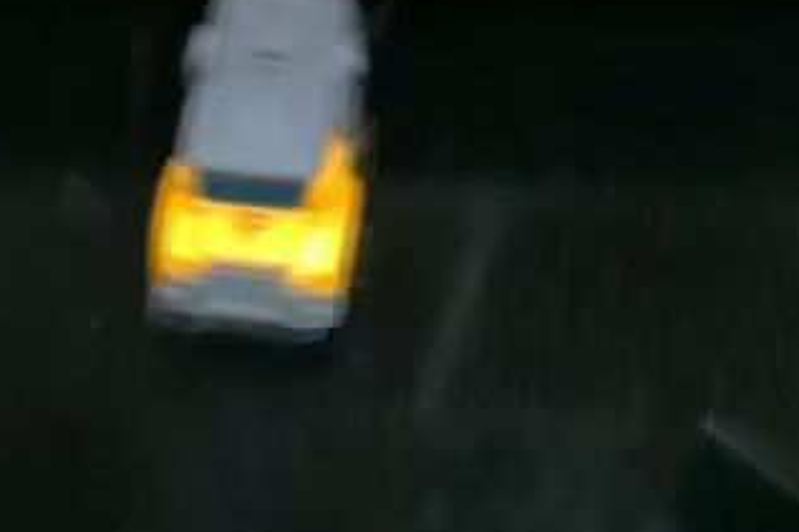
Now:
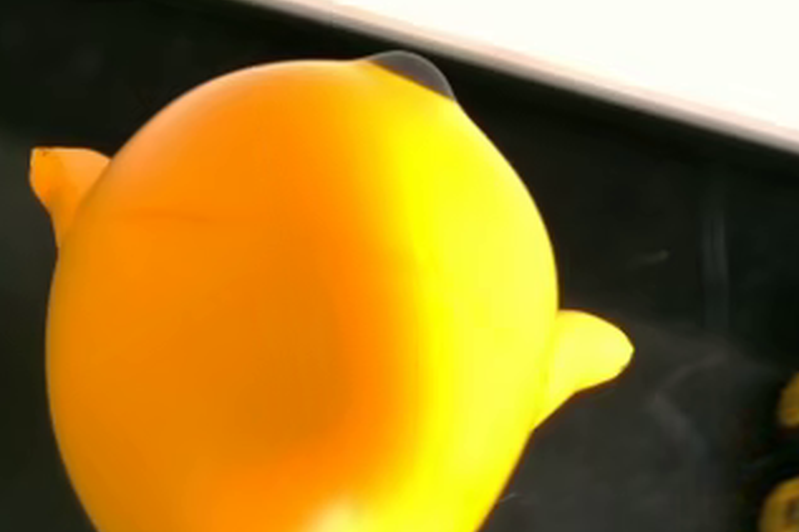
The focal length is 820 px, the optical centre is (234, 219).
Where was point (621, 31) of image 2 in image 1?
out of view
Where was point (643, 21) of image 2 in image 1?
out of view
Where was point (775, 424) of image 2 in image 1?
hidden
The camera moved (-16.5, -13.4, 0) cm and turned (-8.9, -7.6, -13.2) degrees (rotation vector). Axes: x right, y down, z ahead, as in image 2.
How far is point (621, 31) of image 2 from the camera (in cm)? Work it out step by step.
Match in image 1: out of view, so can't triangulate
Estimated depth ≈ 26.2 cm
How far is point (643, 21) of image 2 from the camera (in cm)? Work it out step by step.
Match in image 1: out of view, so can't triangulate
Estimated depth ≈ 26.4 cm
